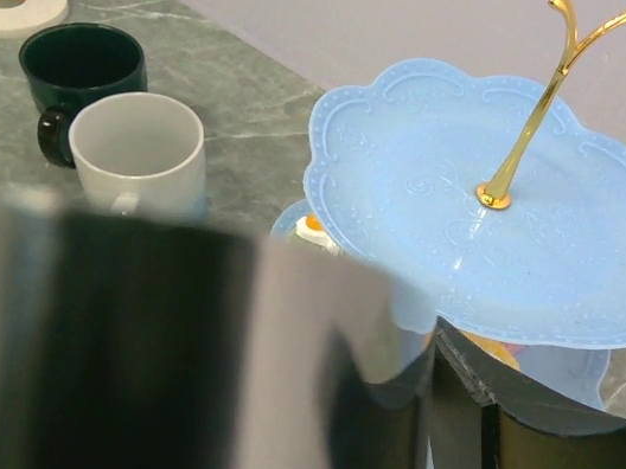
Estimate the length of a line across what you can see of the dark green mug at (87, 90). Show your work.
Real size: about 8.2 cm
Opposite edges: (35, 103), (146, 77)
Size in the image = sqrt((146 - 35)^2 + (103 - 77)^2) = 114 px
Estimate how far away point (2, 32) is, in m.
0.513
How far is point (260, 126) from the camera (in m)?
0.512
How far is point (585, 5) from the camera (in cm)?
38.4
